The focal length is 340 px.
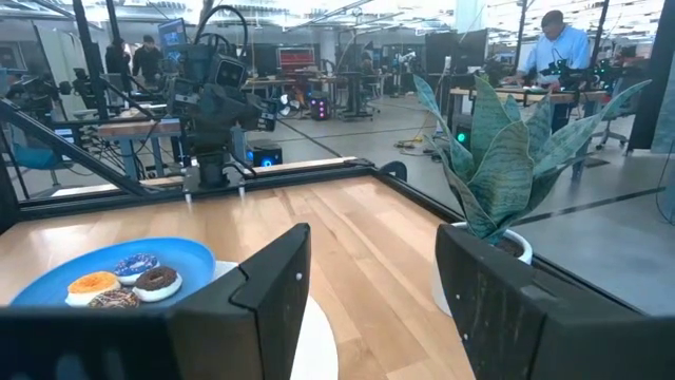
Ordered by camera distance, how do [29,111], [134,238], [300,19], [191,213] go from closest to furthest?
1. [134,238]
2. [191,213]
3. [29,111]
4. [300,19]

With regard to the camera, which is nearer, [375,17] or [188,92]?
[188,92]

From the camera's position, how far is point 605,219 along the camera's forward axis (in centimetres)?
268.4

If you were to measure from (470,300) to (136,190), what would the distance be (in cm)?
75.5

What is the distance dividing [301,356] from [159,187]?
0.601 m

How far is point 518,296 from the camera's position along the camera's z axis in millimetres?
66

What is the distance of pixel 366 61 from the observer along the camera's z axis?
4.864 meters

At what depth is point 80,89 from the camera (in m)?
2.221

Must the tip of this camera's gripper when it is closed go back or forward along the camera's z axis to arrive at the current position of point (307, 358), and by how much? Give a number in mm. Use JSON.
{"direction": "forward", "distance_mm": 200}

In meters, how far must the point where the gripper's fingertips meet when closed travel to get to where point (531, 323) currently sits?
0.054

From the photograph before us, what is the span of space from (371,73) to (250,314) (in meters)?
5.196

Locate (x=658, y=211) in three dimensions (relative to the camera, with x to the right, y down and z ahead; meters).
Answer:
(2.652, 0.167, 2.791)

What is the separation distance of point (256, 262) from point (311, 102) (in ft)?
15.455

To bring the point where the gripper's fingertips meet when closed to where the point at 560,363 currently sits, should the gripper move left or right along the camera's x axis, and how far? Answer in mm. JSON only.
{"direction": "right", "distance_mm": 25}

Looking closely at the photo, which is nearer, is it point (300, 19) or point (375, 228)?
point (375, 228)

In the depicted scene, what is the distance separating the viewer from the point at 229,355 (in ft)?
0.171

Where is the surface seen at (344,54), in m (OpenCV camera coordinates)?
(0.084, -1.913, 4.755)

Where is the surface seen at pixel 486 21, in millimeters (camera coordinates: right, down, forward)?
(1801, -2058, 4101)

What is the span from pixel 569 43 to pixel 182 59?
11.709 ft

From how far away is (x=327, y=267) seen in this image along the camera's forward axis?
46.4 cm

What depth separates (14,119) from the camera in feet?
1.944

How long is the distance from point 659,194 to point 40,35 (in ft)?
17.843

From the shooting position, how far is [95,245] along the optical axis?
0.535 meters

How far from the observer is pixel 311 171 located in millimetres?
850

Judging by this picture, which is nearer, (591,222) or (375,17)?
(591,222)

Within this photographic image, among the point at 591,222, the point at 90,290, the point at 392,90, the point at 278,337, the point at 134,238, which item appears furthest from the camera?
the point at 392,90

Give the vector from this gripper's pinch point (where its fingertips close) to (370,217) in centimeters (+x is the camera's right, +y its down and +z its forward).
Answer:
(4.8, 3.0, 51.2)
